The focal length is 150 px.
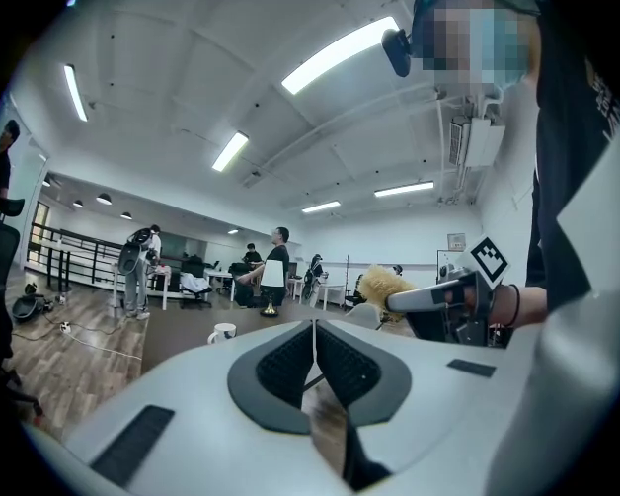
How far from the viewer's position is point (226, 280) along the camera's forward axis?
15.790 ft

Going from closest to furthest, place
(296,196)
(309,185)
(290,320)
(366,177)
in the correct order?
1. (290,320)
2. (366,177)
3. (309,185)
4. (296,196)

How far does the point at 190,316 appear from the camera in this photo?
0.660m

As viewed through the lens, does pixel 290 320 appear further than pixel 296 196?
No

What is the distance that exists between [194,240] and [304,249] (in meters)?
4.672

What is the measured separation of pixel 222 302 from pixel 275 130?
4.148m

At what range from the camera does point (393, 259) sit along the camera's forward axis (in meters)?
3.850

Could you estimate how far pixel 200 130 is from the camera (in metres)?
2.253

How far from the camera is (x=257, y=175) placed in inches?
108.13

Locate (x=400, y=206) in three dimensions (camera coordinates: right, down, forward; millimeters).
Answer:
(2581, -1175, 3807)

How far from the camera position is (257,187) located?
4244mm

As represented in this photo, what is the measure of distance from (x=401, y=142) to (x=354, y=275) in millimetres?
3711

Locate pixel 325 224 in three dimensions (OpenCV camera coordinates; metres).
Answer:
(0.566, -0.861, 5.455)

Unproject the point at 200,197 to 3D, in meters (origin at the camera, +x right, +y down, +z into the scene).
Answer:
(-2.831, -1.318, 3.269)

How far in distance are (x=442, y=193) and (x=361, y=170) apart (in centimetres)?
213.8

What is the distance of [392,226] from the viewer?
4011mm

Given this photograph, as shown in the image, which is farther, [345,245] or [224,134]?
[345,245]

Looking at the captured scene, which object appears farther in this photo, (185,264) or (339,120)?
(185,264)

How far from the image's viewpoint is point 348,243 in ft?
15.669

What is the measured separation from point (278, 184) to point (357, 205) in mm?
2449

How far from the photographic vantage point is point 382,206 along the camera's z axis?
156.60 inches

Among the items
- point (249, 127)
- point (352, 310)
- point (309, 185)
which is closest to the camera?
point (352, 310)

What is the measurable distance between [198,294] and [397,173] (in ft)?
16.936
